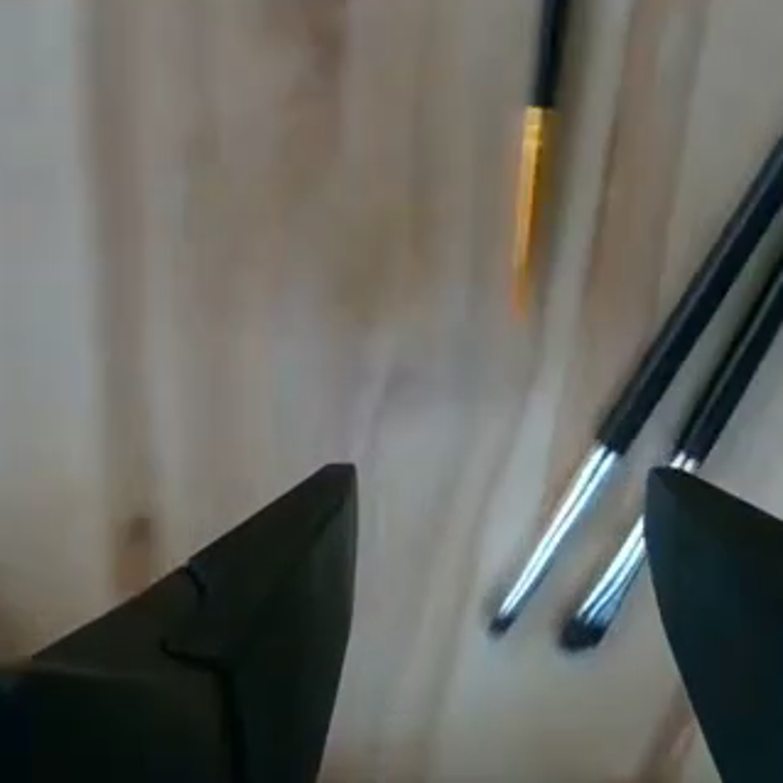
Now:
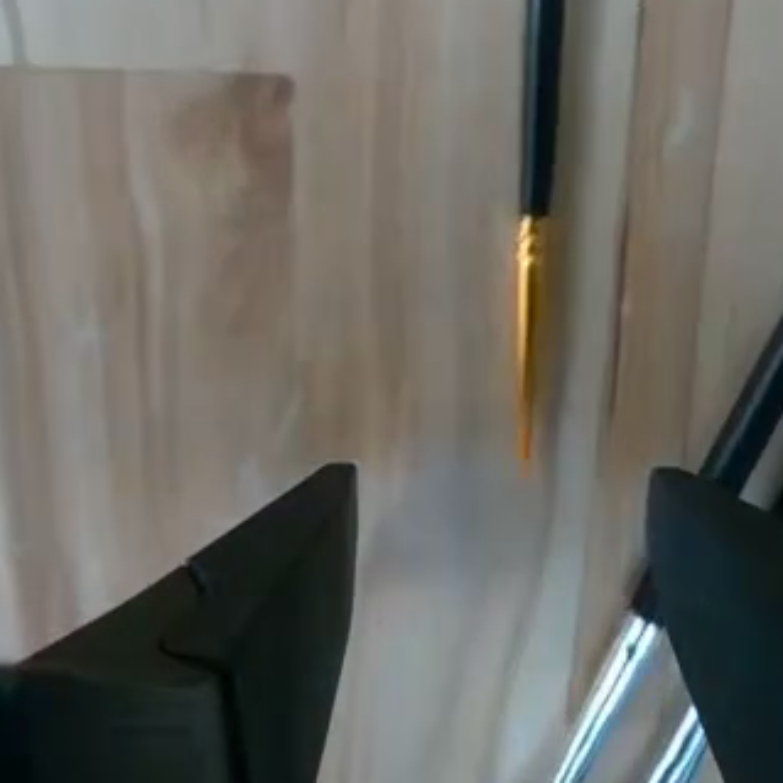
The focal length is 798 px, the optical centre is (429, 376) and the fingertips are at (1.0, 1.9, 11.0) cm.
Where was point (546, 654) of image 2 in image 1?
[525, 468]
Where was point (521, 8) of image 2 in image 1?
out of view
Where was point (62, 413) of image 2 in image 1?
[146, 257]
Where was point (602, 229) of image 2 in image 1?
[598, 121]
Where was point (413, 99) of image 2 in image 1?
[453, 1]
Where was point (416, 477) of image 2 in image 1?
[432, 320]
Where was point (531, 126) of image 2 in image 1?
[544, 34]
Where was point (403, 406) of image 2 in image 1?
[425, 258]
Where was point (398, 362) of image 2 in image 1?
[423, 224]
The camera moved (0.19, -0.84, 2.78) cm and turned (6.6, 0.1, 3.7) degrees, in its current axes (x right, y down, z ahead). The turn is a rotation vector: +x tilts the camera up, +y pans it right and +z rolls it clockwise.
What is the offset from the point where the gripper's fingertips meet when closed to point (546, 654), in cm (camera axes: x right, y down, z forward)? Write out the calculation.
In image 1: (525, 468)
Lens distortion: small
With the camera's turn undone = (525, 468) rotated by (-6.6, -0.1, -3.7) degrees = (534, 556)
Shift in y = 556 - 654 = -98 px
Pixels from centre = 556 - 376 = 180 px
Depth = (focal length * move down - pixels from centre * move ahead) / shift = (798 * (-0.84) - 180 * 2.78) / (-98) = (-670.32 - 500.4) / (-98) = -1170.72 / (-98) = 11.9 cm
Right of the camera = (x - centre x) * depth / focal length = (546 - 429) * 11.9 / 798 = 1.7 cm
Down from the camera = (y - centre y) * depth / focal length = (654 - 376) * 11.9 / 798 = 4.1 cm
From the fingertips = (right, down, depth) - fingertips = (1.7, 4.1, 11.9) - (1.0, 1.9, 11.0) = (0.7, 2.2, 0.9) cm
Would the fingertips close on that exact spot? no
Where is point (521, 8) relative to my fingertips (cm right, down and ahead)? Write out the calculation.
In image 1: out of view, so can't triangulate
Estimated depth: about 10.1 cm
Right of the camera = (x - centre x) * depth / focal length = (521 - 429) * 10.1 / 798 = 1.2 cm
Down from the camera = (y - centre y) * depth / focal length = (8 - 376) * 10.1 / 798 = -4.7 cm
From the fingertips = (right, down, depth) - fingertips = (1.2, -4.7, 10.1) - (1.0, 1.9, 11.0) = (0.2, -6.6, -0.9) cm
Would the fingertips close on that exact spot? no
